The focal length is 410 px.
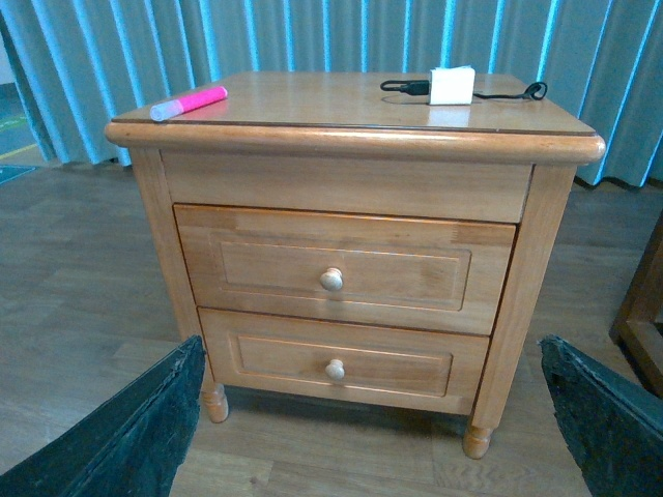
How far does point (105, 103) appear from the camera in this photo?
170.2 centimetres

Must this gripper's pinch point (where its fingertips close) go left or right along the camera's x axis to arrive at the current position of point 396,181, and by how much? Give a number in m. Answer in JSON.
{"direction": "right", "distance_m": 0.055}

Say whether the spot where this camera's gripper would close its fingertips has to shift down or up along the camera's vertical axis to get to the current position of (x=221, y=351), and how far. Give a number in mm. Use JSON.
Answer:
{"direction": "down", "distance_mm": 117}

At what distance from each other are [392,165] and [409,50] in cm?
122.4

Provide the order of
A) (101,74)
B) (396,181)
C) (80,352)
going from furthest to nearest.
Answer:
(101,74)
(80,352)
(396,181)

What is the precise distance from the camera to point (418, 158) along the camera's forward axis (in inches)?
15.20

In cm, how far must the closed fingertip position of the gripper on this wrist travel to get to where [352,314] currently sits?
40.6

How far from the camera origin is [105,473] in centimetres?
6.2

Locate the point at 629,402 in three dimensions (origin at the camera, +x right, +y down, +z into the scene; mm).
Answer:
(54, 27, 75)

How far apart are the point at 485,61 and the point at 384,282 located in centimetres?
124.2

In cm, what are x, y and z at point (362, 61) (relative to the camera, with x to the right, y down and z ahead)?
(10.7, -68.9, 147.3)

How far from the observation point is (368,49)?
4.756 feet

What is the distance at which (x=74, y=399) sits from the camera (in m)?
0.741

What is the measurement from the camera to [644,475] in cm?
7.1

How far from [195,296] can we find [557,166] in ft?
1.437

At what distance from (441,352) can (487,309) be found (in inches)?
3.44

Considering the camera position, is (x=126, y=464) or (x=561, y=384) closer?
(x=126, y=464)

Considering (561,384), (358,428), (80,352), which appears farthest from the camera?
(80,352)

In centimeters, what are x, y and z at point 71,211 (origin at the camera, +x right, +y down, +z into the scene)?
(-92.1, -14.8, 144.7)

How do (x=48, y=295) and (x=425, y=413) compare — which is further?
(x=48, y=295)

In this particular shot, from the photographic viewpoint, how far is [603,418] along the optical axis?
3.13 inches

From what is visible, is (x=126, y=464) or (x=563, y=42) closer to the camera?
(x=126, y=464)

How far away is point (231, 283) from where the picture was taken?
51.2 centimetres

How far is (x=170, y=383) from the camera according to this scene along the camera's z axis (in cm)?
8.0

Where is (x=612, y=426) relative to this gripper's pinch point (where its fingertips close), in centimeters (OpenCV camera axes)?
(4.5, 1.0, -2.3)

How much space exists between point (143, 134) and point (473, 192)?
0.336 metres

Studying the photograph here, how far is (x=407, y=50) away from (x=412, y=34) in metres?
0.050
